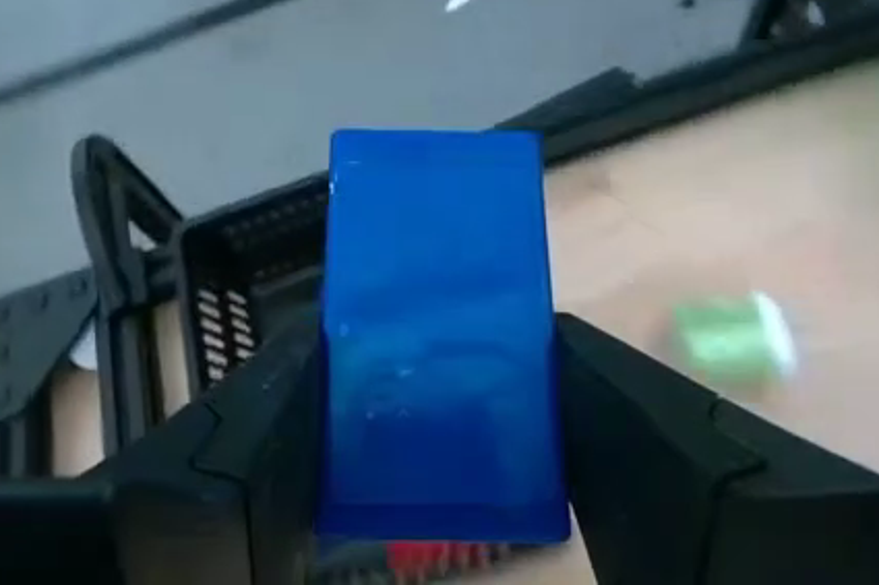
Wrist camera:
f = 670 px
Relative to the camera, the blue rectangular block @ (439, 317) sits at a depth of 10 cm.
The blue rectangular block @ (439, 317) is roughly 3 cm across.
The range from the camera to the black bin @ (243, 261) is 30 cm.
